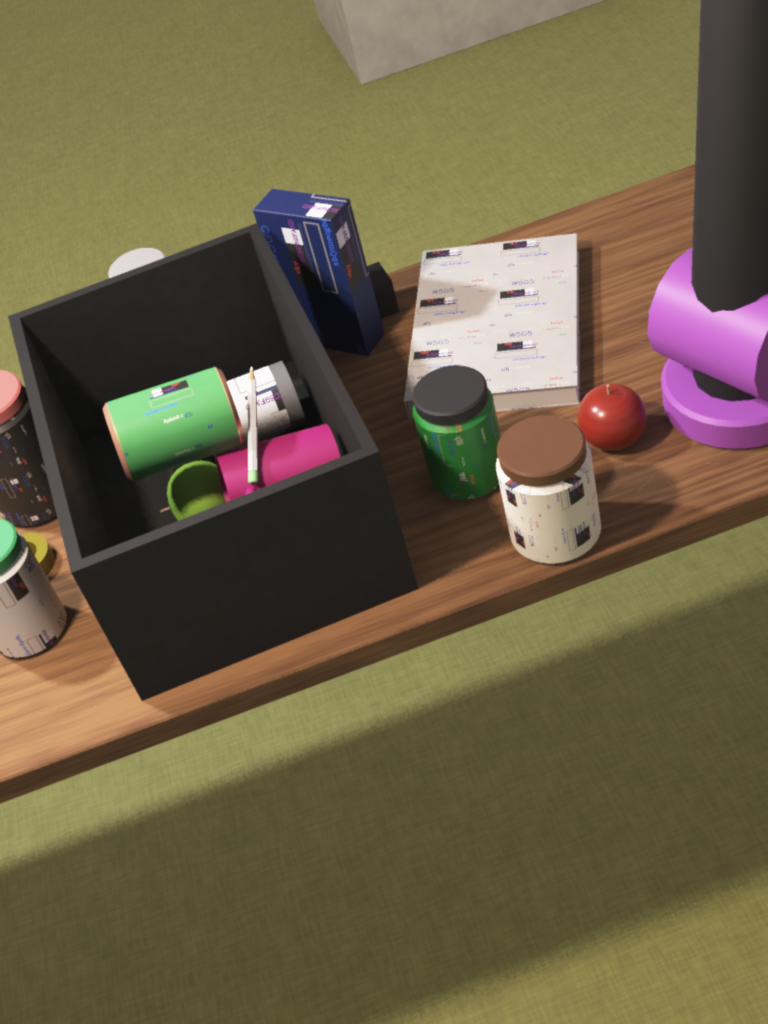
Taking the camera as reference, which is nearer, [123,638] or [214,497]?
[123,638]

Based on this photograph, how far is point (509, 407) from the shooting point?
136.2cm

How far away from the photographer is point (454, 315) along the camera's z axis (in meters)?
1.445

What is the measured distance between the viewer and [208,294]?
1.398 metres

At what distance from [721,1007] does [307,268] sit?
38.88 inches

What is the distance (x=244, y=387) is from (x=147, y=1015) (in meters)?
0.894

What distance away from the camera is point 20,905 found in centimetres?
193.9

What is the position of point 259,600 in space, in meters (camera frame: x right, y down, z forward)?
(-0.105, 0.075, 1.169)

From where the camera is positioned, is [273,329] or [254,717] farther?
[254,717]

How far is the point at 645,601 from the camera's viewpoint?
2.084 m

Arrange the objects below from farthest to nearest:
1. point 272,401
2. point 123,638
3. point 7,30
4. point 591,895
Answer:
point 7,30
point 591,895
point 272,401
point 123,638

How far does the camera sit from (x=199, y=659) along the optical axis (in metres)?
1.191

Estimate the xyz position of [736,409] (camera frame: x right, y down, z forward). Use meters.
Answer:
(0.318, -0.092, 1.249)

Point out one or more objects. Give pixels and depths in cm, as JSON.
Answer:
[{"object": "pencil", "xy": [252, 429], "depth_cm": 123.2}]

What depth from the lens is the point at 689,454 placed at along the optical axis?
127.1 cm

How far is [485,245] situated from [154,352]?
0.382 m

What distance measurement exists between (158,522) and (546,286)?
470 millimetres

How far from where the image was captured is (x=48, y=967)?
73.29 inches
